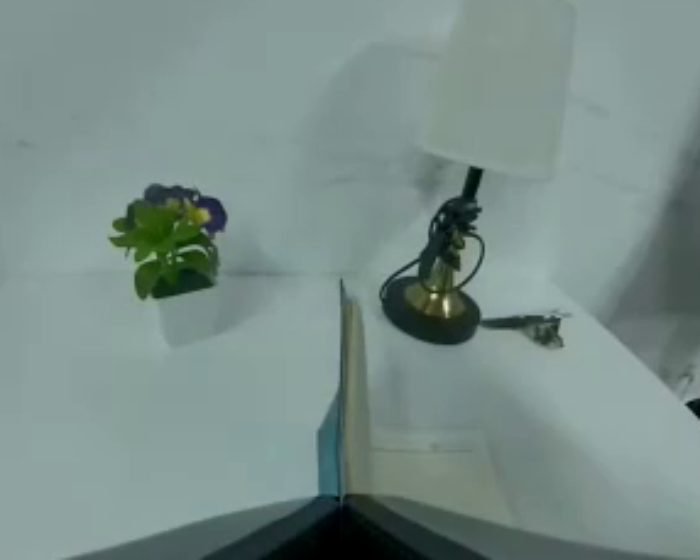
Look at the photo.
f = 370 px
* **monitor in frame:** False
